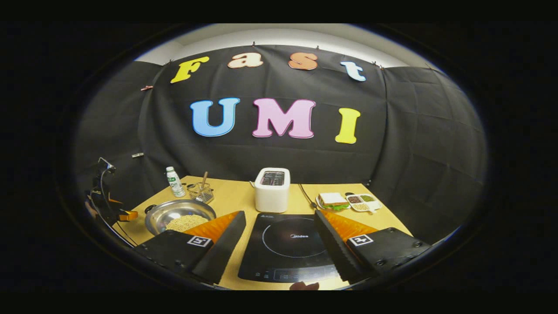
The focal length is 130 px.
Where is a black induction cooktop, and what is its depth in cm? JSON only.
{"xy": [285, 257], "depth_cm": 24.0}
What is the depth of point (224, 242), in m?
0.078
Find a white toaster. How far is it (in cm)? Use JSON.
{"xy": [272, 183], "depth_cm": 47.2}
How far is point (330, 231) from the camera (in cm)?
9.2
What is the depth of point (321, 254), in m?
0.246
